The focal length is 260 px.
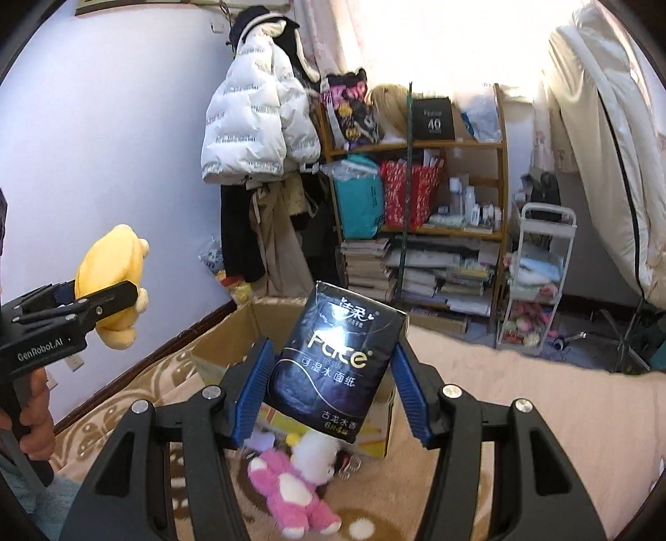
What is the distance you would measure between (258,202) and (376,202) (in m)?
0.47

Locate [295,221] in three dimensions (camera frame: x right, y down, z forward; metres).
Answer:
(-0.160, -0.247, 1.131)

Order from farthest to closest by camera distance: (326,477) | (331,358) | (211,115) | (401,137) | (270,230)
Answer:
(270,230), (401,137), (211,115), (326,477), (331,358)

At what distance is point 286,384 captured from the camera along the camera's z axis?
10.1 cm

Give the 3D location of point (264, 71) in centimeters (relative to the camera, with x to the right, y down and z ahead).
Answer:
(-24.8, -76.0, 70.6)

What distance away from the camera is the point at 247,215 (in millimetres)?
1020

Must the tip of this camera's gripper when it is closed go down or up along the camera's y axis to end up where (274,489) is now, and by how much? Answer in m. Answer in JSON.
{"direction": "down", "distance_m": 0.166}

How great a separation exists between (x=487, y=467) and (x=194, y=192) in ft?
4.51

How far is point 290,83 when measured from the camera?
0.78 metres

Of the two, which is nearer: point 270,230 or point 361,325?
point 361,325

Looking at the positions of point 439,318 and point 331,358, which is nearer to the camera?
point 331,358

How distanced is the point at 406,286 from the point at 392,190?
15.95 inches

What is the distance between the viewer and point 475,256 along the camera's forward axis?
91.7 centimetres

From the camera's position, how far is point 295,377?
0.332 feet

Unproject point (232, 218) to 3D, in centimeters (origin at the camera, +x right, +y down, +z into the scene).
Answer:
(-41.8, -24.4, 100.8)

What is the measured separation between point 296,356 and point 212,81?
1513 millimetres

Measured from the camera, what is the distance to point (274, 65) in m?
0.74

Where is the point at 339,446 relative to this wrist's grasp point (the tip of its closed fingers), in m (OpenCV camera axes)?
(0.007, 0.144, 0.100)

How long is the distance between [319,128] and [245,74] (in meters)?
0.36

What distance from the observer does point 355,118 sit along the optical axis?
0.84m

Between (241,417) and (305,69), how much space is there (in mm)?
1284

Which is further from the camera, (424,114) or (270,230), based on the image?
(270,230)

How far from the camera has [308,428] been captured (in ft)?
0.80

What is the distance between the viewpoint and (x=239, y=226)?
1.02 m

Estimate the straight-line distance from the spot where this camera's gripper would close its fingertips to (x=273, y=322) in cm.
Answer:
27.4

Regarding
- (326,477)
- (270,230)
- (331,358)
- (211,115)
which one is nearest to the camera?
(331,358)

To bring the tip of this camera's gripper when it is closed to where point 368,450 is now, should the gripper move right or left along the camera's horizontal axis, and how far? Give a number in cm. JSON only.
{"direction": "right", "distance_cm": 3.9}
